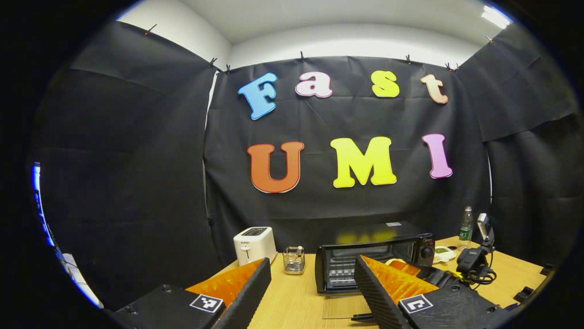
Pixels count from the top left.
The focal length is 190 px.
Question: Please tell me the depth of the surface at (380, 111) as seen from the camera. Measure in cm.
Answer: 90.5 centimeters.

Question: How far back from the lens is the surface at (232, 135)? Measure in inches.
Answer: 39.1 inches.

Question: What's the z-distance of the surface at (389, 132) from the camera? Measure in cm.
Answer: 87.1 centimeters.

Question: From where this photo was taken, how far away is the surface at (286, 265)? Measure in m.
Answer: 0.556 meters.

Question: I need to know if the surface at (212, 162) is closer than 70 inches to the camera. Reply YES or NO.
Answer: YES.

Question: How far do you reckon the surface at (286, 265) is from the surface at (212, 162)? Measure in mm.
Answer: 713 millimeters.

